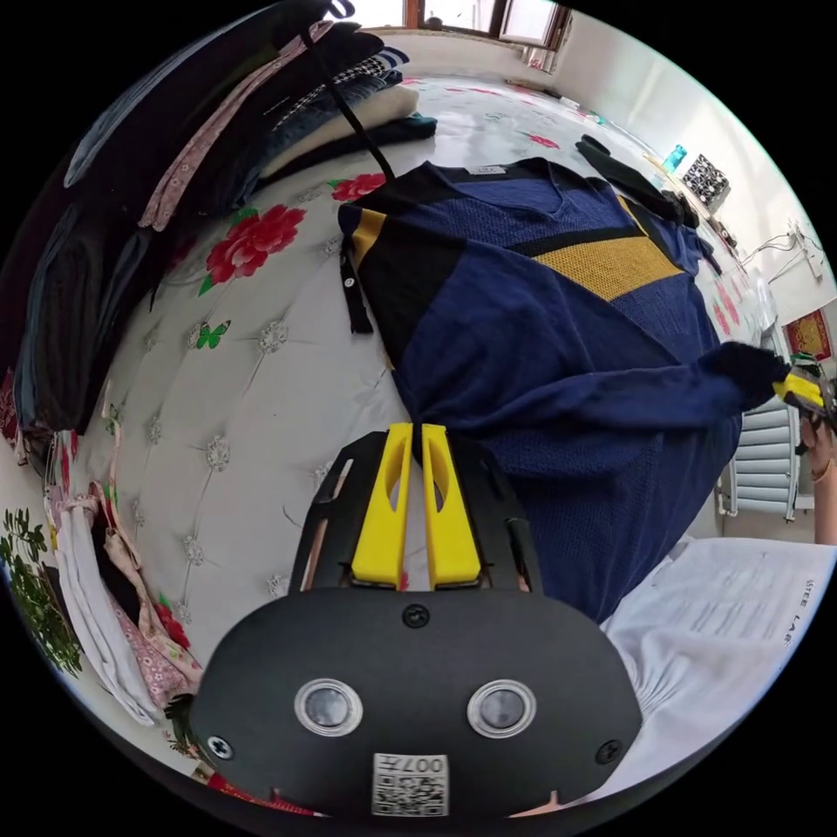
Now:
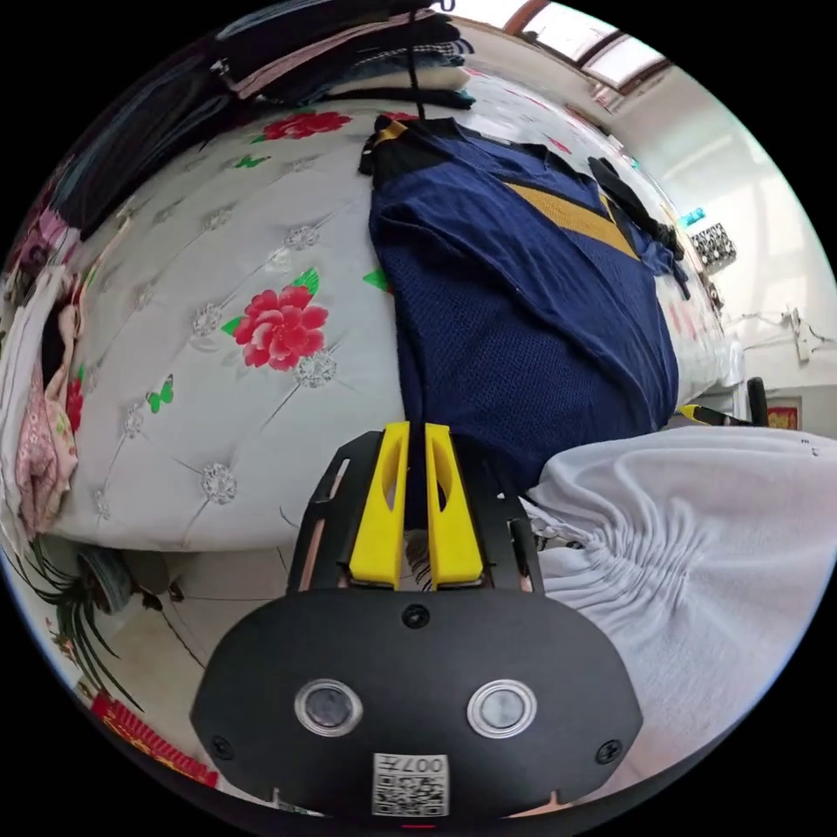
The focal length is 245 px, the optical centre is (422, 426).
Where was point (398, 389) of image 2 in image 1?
hidden
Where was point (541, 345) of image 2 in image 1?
[623, 512]
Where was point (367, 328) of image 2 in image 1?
hidden
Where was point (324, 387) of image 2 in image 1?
hidden
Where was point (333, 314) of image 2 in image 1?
[414, 574]
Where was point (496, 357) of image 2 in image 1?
[581, 554]
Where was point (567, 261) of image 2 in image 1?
[636, 363]
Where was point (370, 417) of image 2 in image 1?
hidden
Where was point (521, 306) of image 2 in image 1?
[603, 480]
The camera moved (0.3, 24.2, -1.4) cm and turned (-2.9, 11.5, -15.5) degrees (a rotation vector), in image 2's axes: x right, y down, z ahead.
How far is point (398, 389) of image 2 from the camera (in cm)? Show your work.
Match in image 1: hidden, so can't triangulate
Depth by eye ≈ 24.2 cm
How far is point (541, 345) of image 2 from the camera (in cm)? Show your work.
Match in image 1: (623, 512)
Lens distortion: too large to triangulate
Depth by eye ≈ 27.6 cm
